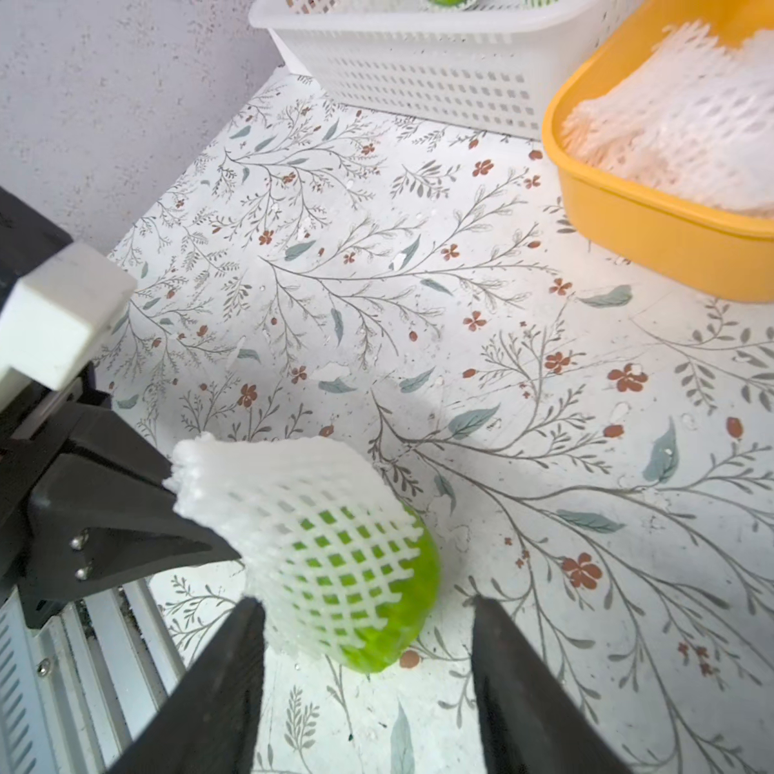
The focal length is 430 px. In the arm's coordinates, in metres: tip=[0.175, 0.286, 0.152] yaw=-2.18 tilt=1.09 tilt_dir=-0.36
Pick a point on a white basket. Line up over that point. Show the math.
White basket: at (473, 68)
Going straight down, the gripper lands at: (495, 655)
Offset right in the image ≈ 0.048 m (measured parallel to the ground, though from here the point appears left of the landing spot)
Offset up in the image ≈ 0.319 m
Image right, in the arm's axes = (cos(yaw), sin(yaw)) = (cos(-2.18), sin(-2.18)) = (-0.572, -0.820)
Image up, in the arm's axes = (-sin(yaw), cos(yaw)) = (0.820, -0.572)
Move = offset right × image right + offset up × image up = 0.048 × (-0.572, -0.820) + 0.319 × (0.820, -0.572) = (0.234, -0.222) m
Target = tip + move = (0.175, 0.286) + (0.234, -0.222) = (0.409, 0.064) m
Length of the move = √(0.234² + (-0.222)²) = 0.323 m
Lined up before the move (within 0.02 m)? 0.323 ≥ 0.02, so no
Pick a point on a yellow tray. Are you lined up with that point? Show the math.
Yellow tray: at (744, 259)
Going straight down, the gripper lands at: (495, 655)
Offset right in the image ≈ 0.139 m
Offset up in the image ≈ 0.138 m
Image right, in the arm's axes = (cos(yaw), sin(yaw)) = (cos(-2.18), sin(-2.18)) = (-0.572, -0.820)
Image up, in the arm's axes = (-sin(yaw), cos(yaw)) = (0.820, -0.572)
Move = offset right × image right + offset up × image up = 0.139 × (-0.572, -0.820) + 0.138 × (0.820, -0.572) = (0.034, -0.193) m
Target = tip + move = (0.175, 0.286) + (0.034, -0.193) = (0.209, 0.093) m
Length of the move = √(0.034² + (-0.193)²) = 0.196 m
Lined up (within 0.02 m)? 0.196 ≥ 0.02, so no
